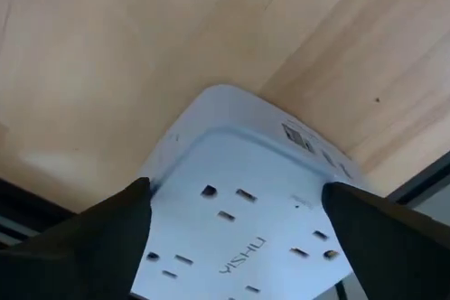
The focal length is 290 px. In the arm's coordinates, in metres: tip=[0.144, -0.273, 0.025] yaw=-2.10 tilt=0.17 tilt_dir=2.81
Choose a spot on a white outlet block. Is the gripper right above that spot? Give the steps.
White outlet block: pixel (249, 219)
Where the gripper would land: (233, 190)
Gap right in the image ≈ 0.004 m
Gap up in the image ≈ -0.002 m
Image right, in the arm's axes = (cos(yaw), sin(yaw)) = (cos(-2.10), sin(-2.10)) = (-0.505, -0.863)
Image up, in the arm's axes = (-sin(yaw), cos(yaw)) = (0.863, -0.505)
Move = gap right × image right + gap up × image up = 0.004 × (-0.505, -0.863) + (-0.002) × (0.863, -0.505) = (-0.004, -0.002) m
New position = tip + move = (0.144, -0.273) + (-0.004, -0.002) = (0.140, -0.275) m
Length of the move = √((-0.004)² + (-0.002)²) = 0.004 m
Lined up (within 0.02 m)? 0.004 < 0.02, so yes
